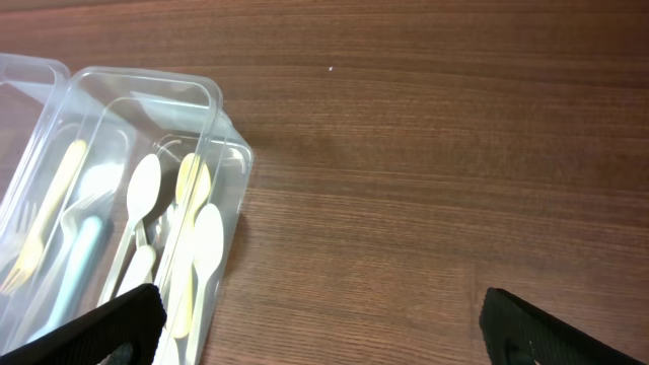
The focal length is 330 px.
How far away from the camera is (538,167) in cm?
27.0

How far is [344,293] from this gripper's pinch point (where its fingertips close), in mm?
181

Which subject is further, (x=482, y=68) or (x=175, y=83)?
(x=482, y=68)

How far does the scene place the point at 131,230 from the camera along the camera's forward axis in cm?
30.3

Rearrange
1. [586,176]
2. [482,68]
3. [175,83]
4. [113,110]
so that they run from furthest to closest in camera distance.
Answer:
[482,68], [113,110], [586,176], [175,83]

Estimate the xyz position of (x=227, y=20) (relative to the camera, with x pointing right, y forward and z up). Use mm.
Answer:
(-107, 372, 182)

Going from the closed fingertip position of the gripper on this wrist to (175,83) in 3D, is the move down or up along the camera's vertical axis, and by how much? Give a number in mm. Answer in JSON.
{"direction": "up", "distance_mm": 105}

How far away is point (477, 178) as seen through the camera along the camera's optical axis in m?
0.276

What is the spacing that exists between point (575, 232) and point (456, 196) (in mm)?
91

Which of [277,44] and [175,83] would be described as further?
[277,44]

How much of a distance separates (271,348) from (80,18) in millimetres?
457

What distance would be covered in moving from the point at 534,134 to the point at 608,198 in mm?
73

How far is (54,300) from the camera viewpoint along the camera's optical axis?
0.990 feet

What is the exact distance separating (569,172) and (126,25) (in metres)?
0.493

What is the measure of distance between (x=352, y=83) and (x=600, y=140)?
0.710 ft

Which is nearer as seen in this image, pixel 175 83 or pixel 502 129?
pixel 175 83

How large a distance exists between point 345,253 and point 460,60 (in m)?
0.212

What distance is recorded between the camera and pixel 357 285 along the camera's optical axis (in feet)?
0.875

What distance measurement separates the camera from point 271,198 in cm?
30.0

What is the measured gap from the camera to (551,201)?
0.261m

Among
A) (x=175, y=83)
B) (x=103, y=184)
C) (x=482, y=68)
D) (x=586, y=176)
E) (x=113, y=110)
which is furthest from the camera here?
(x=103, y=184)

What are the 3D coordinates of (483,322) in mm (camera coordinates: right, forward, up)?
(47, 95, -41)

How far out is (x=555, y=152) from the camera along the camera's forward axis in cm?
27.2

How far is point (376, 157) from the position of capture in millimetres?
296

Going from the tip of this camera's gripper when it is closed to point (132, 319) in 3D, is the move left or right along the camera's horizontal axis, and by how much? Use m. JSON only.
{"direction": "left", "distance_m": 0.046}

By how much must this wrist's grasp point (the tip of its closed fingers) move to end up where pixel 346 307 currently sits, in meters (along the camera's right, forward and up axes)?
(0.020, 0.168, -0.066)

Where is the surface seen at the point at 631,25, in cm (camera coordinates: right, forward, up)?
(27.8, 29.4, 14.0)
